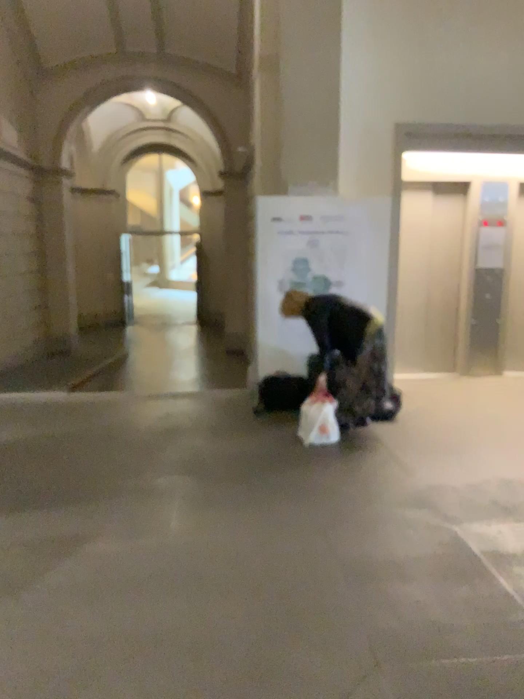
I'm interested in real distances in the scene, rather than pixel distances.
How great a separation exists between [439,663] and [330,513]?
1241 mm

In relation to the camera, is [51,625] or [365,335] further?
[365,335]

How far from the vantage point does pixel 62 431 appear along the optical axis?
187 inches

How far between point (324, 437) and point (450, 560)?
1.73 meters

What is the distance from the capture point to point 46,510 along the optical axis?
3.37 m

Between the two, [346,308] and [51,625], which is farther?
[346,308]

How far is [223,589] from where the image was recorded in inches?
103

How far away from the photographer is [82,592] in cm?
258

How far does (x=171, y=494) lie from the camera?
3.60m

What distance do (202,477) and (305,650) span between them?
1758 millimetres

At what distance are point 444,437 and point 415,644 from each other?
8.51ft

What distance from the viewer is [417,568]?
2.79m

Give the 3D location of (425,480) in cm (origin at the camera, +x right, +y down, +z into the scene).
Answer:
(105, 86, 381)

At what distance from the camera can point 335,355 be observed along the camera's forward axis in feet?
15.5

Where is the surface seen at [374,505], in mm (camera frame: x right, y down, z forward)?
(647, 921, 3453)

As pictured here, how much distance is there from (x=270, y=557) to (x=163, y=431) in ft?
6.90

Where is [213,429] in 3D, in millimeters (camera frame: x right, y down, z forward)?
(-414, 670, 4875)

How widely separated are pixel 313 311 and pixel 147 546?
242 centimetres

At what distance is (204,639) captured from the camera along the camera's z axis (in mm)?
2283

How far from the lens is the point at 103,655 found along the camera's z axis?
220cm
